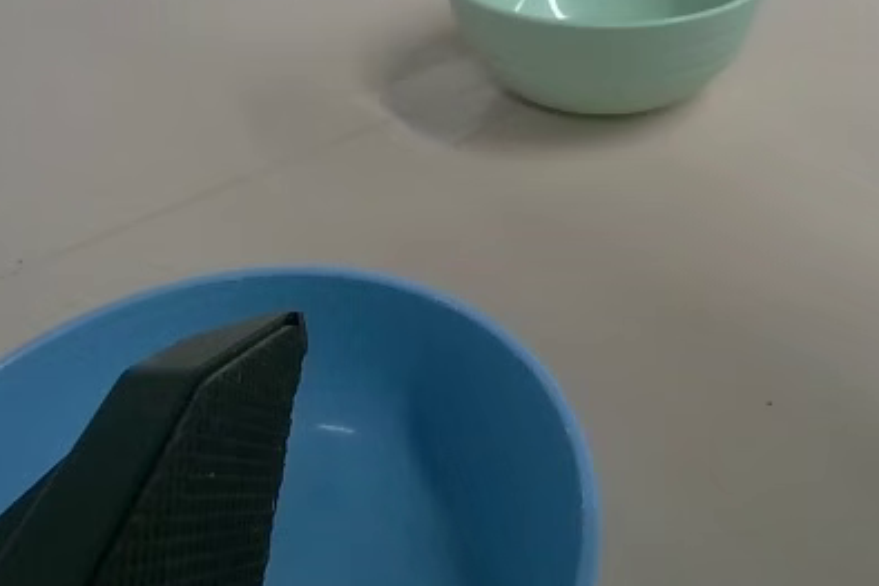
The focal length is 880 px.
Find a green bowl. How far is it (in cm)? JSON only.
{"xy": [652, 3], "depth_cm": 40.3}
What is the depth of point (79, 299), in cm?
27.8
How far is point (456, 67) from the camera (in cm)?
38.6
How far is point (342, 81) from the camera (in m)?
0.384
